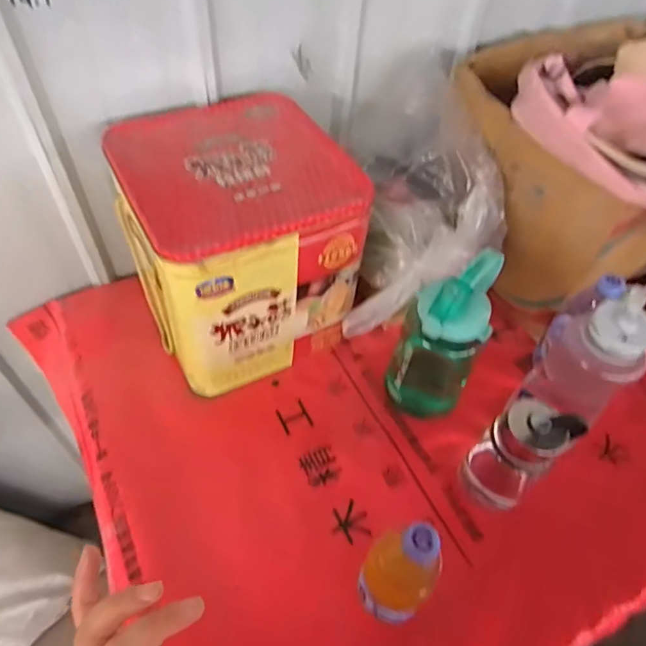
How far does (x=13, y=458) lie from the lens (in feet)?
3.763

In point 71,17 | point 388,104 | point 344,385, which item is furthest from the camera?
point 388,104

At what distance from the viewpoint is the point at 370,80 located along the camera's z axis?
0.806 meters

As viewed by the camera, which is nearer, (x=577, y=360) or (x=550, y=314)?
(x=577, y=360)

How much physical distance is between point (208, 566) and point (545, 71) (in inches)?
28.01

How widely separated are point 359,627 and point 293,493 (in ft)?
0.558

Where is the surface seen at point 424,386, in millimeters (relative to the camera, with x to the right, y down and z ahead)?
(147, 91, 702)

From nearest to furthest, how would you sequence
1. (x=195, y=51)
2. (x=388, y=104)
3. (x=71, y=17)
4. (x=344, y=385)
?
1. (x=71, y=17)
2. (x=195, y=51)
3. (x=344, y=385)
4. (x=388, y=104)

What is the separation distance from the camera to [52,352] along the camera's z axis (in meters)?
0.774

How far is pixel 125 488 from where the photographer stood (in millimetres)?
615

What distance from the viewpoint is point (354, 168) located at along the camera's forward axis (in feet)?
1.998

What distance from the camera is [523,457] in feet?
1.750

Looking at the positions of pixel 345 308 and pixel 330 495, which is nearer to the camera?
pixel 330 495

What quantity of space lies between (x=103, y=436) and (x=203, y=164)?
0.385 m

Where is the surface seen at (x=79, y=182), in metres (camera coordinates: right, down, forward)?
(-0.347, -0.200, 0.698)

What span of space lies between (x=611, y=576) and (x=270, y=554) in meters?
0.433

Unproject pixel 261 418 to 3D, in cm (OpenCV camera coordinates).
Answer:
(-8.7, 13.7, 69.4)

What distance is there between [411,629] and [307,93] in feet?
2.493

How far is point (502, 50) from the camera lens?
0.838 m

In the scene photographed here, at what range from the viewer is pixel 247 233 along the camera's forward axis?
0.523 m

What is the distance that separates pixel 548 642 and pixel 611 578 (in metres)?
0.129

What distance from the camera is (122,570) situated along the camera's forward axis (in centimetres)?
56.6

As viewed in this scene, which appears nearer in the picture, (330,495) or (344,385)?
(330,495)
